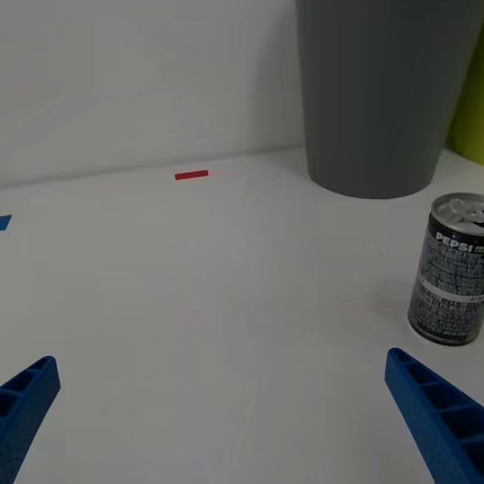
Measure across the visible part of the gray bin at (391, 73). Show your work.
True size ≈ 16.8 cm
Edges: (301, 85), (466, 73)
Size in the image = √((466 - 301)² + (85 - 73)²) = 165 px
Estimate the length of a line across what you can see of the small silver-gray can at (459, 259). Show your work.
True size ≈ 11.2 cm
Edges: (441, 344), (474, 194)
Size in the image = √((474 - 441)² + (344 - 194)²) = 154 px
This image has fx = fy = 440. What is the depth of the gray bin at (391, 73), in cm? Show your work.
Depth = focal length · true size / size in the image = 440 · 16.8 / 165 = 44.8 cm
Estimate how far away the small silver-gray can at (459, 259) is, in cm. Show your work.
Depth = focal length · true size / size in the image = 440 · 11.2 / 154 = 32.0 cm
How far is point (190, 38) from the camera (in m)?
0.54
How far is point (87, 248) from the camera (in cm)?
46.9
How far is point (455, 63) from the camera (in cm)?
42.3
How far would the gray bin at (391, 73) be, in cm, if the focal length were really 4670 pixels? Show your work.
Depth = focal length · true size / size in the image = 4670 · 16.8 / 165 = 475.5 cm
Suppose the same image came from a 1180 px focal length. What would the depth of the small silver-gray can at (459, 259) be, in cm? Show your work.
Depth = focal length · true size / size in the image = 1180 · 11.2 / 154 = 85.8 cm
